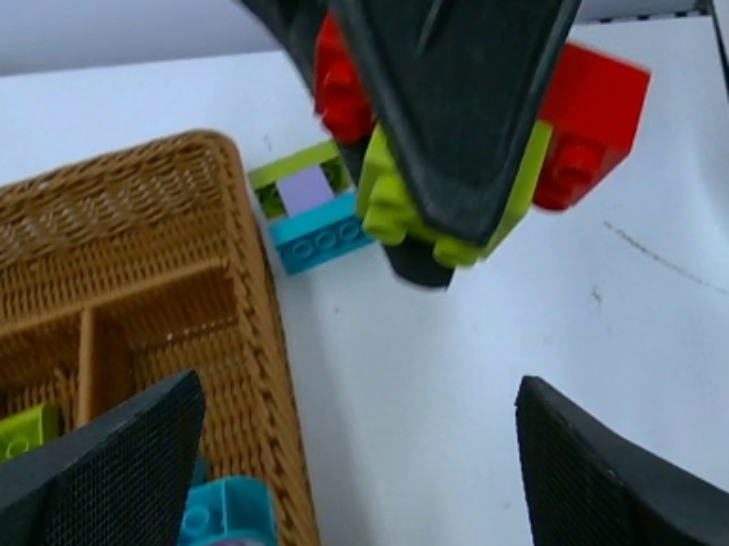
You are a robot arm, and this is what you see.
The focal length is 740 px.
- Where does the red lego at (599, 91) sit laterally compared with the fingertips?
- Roughly 47 millimetres right for the red lego at (599, 91).
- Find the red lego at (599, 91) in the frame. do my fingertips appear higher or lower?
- The fingertips are lower in the frame.
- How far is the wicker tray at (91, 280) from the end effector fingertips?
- 408 millimetres.
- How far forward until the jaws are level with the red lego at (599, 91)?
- 43 millimetres in the pointing direction.
